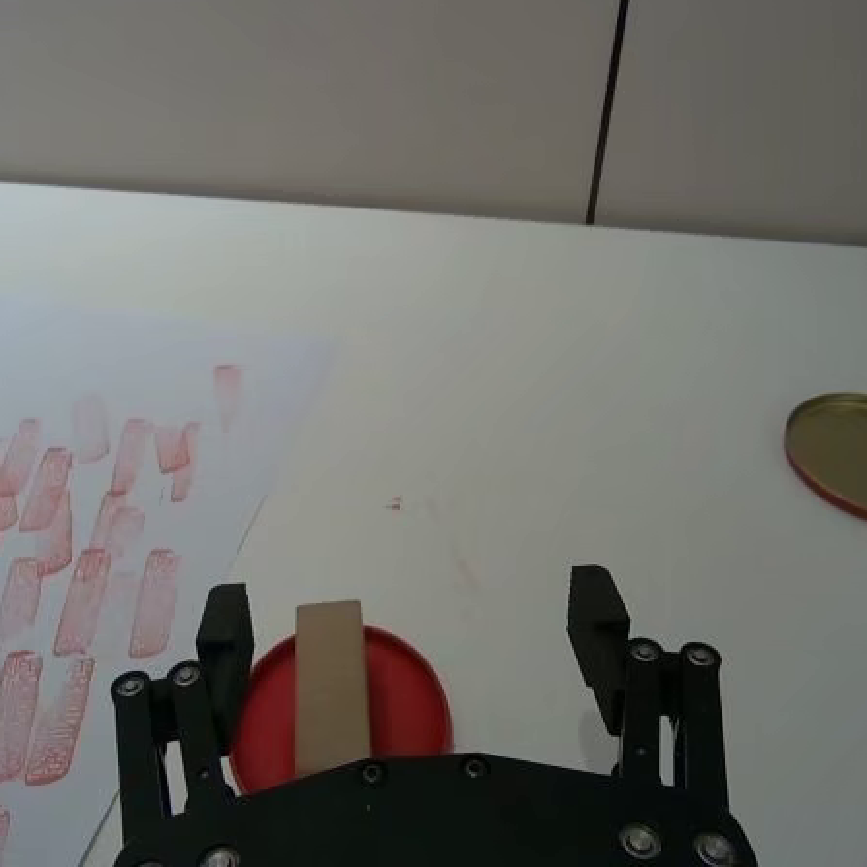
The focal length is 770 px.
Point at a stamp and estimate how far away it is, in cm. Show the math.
Position in the image: (330, 685)
Edges: (296, 690), (365, 685)
Size in pixels = √((365 − 296)² + (690 − 685)²) = 69 px
True size ≈ 1.9 cm
Depth = focal length × true size / size in pixels = 770 × 1.9 / 69 = 21.2 cm
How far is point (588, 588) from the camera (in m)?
0.166
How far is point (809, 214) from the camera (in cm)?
39.5
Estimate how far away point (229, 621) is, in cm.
16.0
